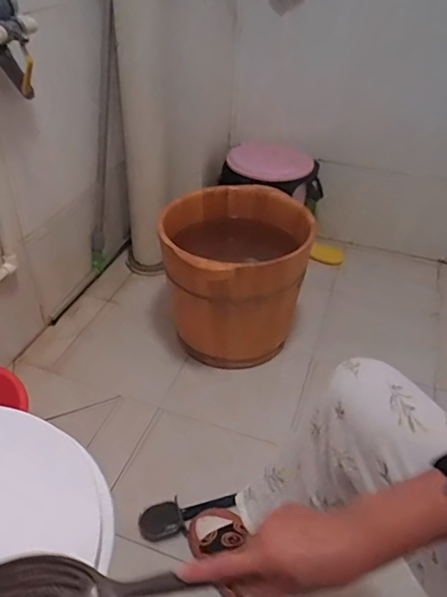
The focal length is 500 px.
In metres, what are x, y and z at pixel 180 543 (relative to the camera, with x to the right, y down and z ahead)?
(-0.077, 0.433, 0.876)

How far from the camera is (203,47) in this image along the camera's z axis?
4.896ft

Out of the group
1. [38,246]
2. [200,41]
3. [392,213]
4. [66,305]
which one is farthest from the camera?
[392,213]

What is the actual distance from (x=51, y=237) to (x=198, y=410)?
56.6cm

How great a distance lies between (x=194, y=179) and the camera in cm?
146.3

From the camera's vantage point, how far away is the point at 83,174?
4.253 feet

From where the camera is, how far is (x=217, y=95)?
1687 mm

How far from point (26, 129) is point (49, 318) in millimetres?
467

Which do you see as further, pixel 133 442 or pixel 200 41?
pixel 200 41

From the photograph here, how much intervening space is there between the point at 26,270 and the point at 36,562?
0.864 metres

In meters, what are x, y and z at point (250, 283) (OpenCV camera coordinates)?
(0.055, -0.030, 1.028)

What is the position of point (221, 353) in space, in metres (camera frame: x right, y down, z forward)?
(-0.007, 0.136, 1.233)

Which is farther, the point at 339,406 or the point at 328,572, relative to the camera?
the point at 339,406

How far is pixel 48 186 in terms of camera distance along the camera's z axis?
3.944ft

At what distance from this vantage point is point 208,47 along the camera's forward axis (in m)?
1.516

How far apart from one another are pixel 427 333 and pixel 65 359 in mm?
1050

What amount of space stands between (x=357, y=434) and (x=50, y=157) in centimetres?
98.5

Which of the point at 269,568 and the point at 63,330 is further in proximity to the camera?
the point at 63,330

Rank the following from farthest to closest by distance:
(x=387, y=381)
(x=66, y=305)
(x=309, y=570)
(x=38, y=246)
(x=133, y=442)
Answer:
(x=66, y=305) → (x=38, y=246) → (x=133, y=442) → (x=387, y=381) → (x=309, y=570)

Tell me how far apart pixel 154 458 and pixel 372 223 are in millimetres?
1137

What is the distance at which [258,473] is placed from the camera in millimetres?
1006

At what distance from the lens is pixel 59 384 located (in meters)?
1.161

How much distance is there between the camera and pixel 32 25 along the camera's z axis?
90.6 centimetres
